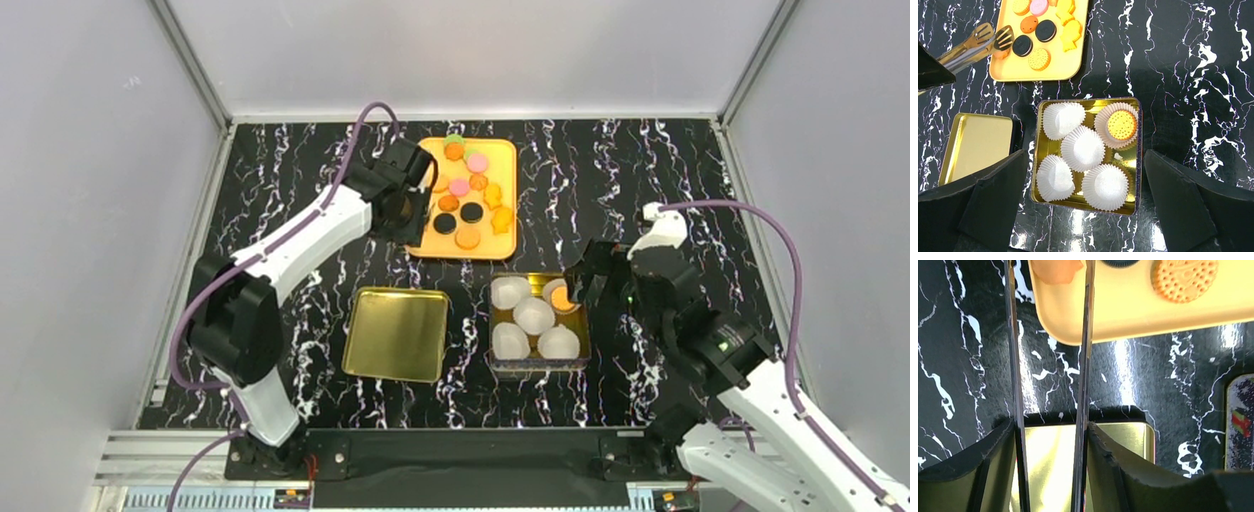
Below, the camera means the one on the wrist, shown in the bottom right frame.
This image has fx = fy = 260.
The peach-coloured cookie located at x=1054, y=261 vs. the dotted orange cookie located at x=1184, y=270 — which is nearer the gripper? Tell me briefly.
Answer:
Nearer: the peach-coloured cookie
